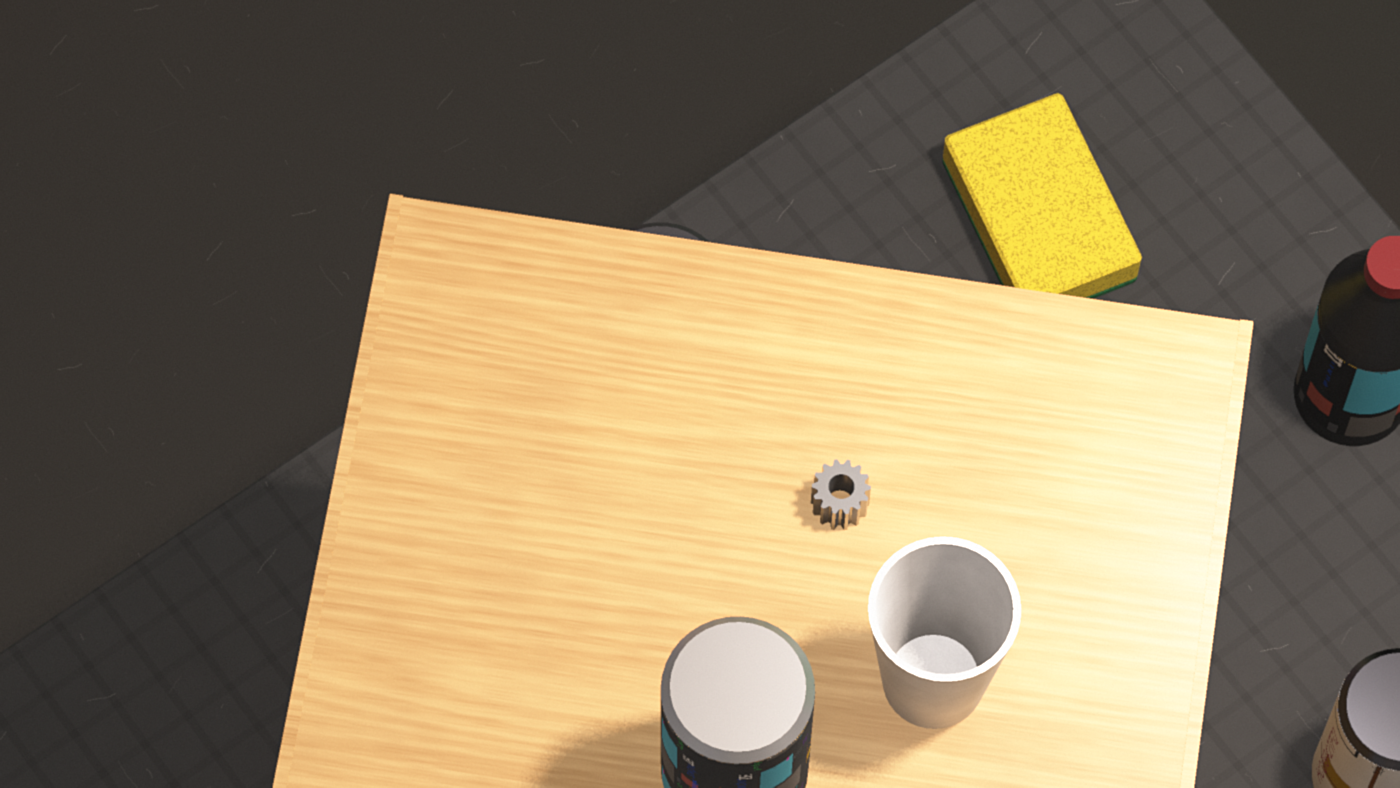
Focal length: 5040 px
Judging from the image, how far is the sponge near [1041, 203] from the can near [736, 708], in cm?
70
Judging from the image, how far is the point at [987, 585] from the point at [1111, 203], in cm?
61
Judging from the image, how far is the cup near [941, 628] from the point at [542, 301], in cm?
25
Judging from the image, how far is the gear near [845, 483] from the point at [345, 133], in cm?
139
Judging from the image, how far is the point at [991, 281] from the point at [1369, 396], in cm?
23
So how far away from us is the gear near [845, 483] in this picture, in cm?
230
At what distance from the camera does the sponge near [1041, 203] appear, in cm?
278
